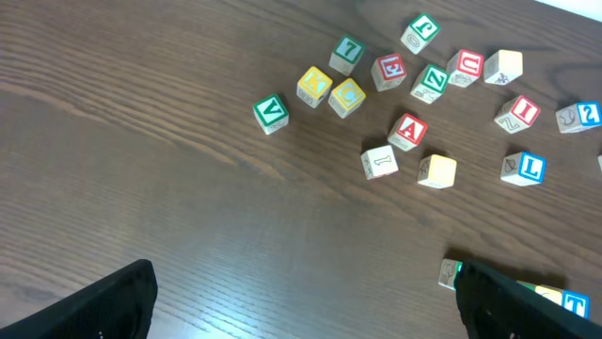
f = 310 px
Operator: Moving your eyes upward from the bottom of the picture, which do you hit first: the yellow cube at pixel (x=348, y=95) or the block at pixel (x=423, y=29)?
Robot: The yellow cube.
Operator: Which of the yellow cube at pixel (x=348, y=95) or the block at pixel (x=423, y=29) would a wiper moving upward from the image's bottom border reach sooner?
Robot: The yellow cube.
